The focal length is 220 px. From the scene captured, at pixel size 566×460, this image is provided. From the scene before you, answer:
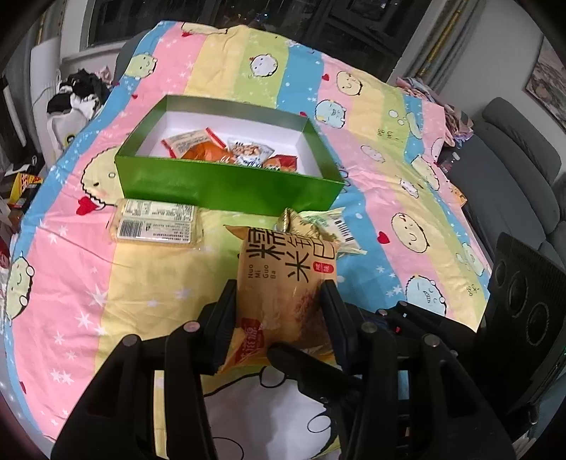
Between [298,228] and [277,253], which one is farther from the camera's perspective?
[298,228]

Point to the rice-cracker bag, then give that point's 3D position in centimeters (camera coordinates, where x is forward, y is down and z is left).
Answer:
[283,283], at (10.7, 2.6, 0.0)

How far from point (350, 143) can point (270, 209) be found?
1.276 feet

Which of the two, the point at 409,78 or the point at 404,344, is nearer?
the point at 404,344

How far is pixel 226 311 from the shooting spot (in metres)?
0.090

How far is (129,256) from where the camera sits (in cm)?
18.6

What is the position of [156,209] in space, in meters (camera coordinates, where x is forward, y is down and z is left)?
(0.213, -0.025, 0.143)

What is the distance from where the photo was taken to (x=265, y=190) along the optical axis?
0.807 ft

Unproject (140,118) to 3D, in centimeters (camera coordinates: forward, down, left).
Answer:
(32.1, -22.7, 28.8)

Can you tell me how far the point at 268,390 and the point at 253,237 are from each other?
0.137 meters

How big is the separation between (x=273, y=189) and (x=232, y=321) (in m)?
0.176

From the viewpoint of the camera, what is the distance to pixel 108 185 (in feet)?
0.699

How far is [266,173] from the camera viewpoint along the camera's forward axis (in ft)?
0.736

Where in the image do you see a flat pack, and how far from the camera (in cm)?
(155, 224), 20.2 cm

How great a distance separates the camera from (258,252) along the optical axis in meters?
0.108

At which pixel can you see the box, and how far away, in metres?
[226, 184], 0.229 metres

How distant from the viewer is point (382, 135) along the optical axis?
635 mm

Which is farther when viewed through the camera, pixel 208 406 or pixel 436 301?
pixel 436 301

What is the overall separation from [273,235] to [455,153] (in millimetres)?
997

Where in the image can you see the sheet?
(71, 283)

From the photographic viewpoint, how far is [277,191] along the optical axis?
0.819 ft
